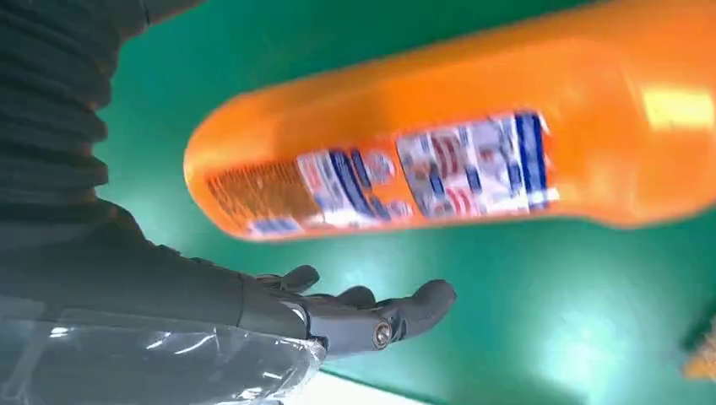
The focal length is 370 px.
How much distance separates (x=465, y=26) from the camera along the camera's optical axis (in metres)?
0.160

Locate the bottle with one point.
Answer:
[457,152]

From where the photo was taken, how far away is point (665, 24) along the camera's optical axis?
0.311 feet

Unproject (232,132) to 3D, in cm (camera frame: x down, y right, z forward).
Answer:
(-3.5, -6.1, 17.8)

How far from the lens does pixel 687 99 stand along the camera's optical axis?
3.92 inches

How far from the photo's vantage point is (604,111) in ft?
0.351

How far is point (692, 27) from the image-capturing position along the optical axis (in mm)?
94

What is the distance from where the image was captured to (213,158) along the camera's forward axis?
18.7 centimetres

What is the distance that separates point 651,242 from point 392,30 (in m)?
0.192

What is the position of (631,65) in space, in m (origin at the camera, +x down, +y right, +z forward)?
(-0.038, 0.074, 0.098)

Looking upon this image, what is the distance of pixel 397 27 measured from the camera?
171mm

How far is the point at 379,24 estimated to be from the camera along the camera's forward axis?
0.566 feet

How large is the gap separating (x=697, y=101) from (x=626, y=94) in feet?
0.059
